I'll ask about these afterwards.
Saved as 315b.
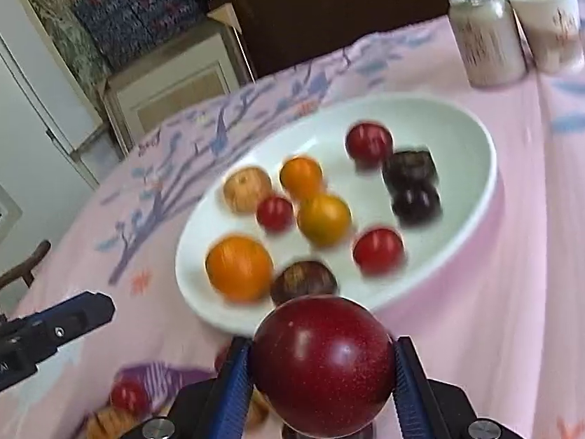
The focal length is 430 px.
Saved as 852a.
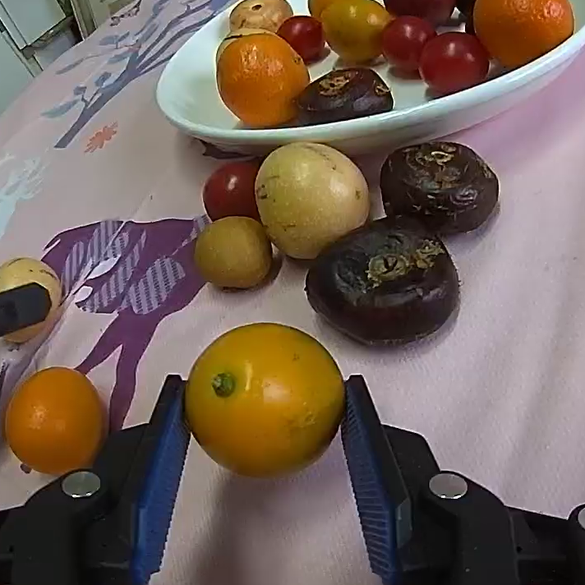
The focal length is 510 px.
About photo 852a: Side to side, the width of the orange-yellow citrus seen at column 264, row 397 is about 35 millimetres.
